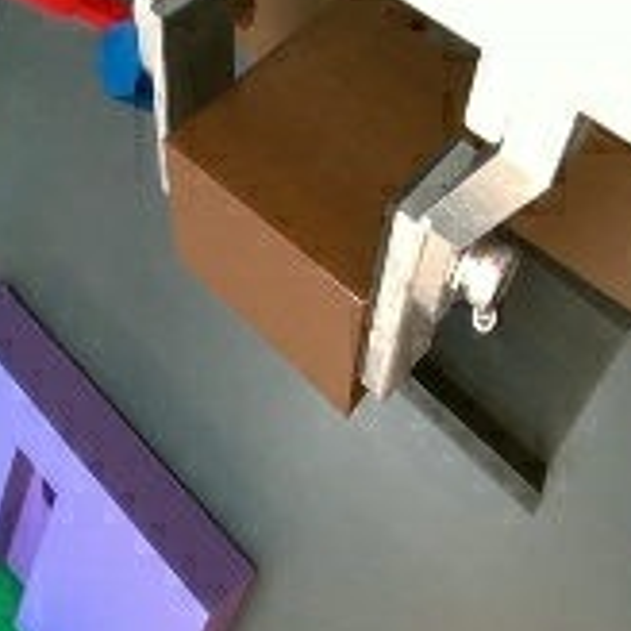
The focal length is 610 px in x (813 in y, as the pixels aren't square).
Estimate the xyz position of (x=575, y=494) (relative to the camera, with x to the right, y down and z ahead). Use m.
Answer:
(0.111, 0.058, 0.268)

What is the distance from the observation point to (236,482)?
0.328 metres

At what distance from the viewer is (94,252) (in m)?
0.359

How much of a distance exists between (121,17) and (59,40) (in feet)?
0.187

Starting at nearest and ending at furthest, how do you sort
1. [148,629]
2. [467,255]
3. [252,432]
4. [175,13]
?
[467,255], [175,13], [148,629], [252,432]

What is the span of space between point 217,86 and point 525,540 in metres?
0.203

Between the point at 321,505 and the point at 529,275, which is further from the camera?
the point at 321,505

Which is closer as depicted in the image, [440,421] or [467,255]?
[467,255]

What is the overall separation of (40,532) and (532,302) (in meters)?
0.284

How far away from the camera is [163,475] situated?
0.332 m

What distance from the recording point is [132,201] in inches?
13.67

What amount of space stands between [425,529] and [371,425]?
0.148 feet

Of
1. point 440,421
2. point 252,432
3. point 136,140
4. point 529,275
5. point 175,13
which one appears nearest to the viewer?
point 175,13

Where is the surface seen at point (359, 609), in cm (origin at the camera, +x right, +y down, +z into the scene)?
(2.2, 11.3, 30.5)

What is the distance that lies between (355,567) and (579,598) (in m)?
0.100

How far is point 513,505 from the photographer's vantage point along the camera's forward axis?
277 mm

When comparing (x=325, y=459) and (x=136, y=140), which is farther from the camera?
(x=136, y=140)

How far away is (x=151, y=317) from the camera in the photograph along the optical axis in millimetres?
345

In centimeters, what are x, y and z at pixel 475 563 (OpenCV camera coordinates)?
(7.4, 8.7, 28.4)

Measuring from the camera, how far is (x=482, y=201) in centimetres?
11.1

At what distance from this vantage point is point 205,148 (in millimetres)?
154

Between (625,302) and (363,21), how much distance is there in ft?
0.319

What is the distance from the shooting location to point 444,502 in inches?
11.35
